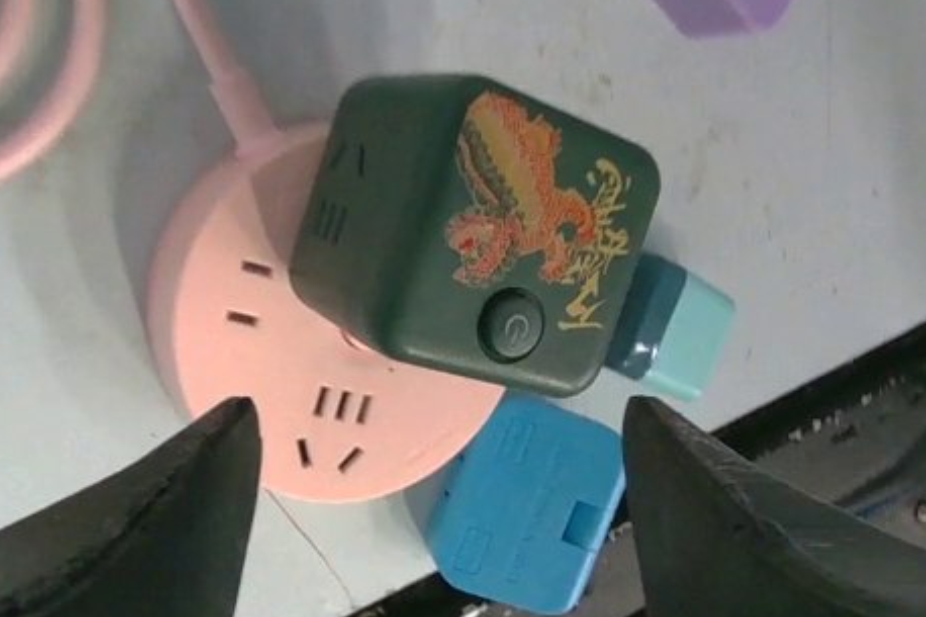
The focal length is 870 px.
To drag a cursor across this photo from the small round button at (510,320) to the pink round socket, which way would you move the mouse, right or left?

Left.

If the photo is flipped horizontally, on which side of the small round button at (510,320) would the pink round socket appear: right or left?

Right.

